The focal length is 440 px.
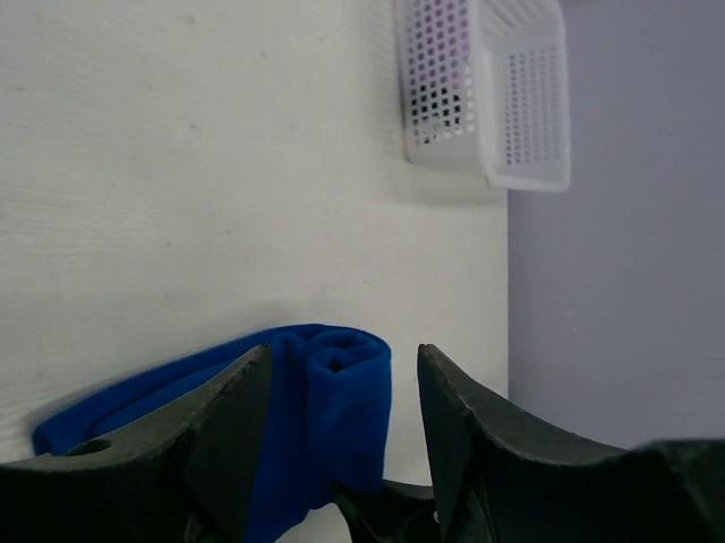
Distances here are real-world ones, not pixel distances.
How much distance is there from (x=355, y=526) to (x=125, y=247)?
0.765ft

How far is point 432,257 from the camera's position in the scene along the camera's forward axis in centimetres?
52.8

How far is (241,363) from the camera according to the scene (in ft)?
0.398

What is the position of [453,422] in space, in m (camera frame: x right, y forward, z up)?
(0.017, 0.092, -0.031)

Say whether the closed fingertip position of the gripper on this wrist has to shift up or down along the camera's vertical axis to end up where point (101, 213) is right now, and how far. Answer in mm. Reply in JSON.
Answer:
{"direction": "up", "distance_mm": 58}

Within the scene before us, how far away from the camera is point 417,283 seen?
1.641ft

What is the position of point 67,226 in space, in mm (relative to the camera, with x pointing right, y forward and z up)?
(-153, 221, 25)

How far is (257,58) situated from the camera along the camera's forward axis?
0.319m

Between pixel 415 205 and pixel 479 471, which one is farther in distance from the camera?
pixel 415 205

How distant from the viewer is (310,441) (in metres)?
0.300

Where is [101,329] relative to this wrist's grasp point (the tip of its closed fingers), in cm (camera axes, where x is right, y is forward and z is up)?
(-13.5, 8.5, -0.5)

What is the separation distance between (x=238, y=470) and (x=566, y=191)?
2.436ft

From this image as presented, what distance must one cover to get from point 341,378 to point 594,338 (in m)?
0.596

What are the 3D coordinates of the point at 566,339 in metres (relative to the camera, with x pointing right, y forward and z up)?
(0.331, 0.737, -0.109)

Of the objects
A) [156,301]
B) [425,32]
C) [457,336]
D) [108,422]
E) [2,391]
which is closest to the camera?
[2,391]

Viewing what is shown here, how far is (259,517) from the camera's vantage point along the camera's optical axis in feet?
0.956

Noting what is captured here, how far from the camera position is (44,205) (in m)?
0.213

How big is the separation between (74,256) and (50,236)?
0.55 inches

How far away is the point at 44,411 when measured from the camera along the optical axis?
0.698ft

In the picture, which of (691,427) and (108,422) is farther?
(691,427)

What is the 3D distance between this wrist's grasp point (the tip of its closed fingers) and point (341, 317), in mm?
246

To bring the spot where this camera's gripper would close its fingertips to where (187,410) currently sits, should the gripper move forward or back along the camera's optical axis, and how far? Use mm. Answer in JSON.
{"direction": "back", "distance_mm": 59}

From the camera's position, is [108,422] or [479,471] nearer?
[479,471]

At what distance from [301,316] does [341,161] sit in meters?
0.143

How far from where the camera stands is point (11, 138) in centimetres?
20.3

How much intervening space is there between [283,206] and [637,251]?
1.907ft

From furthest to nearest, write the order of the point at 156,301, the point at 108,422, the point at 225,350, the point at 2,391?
the point at 225,350
the point at 156,301
the point at 108,422
the point at 2,391
